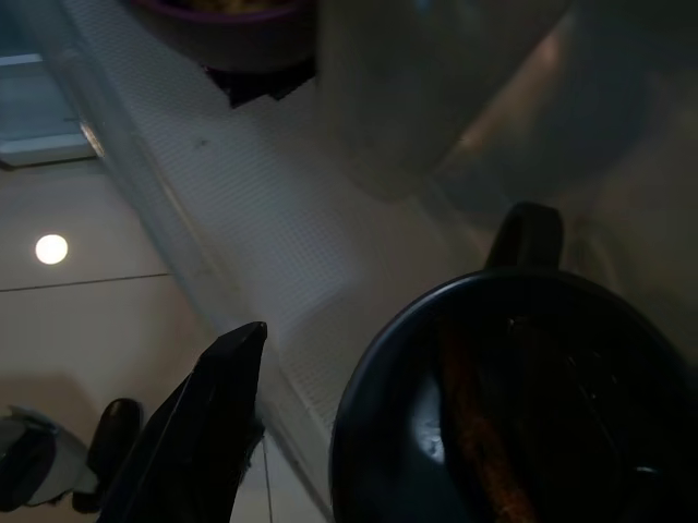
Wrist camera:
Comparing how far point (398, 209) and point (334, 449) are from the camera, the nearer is point (334, 449).
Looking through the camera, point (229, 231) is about 23.8 cm away.
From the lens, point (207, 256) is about 23.5 cm away.
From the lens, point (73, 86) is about 24.8 cm away.
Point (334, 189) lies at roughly 24.6 cm from the camera.
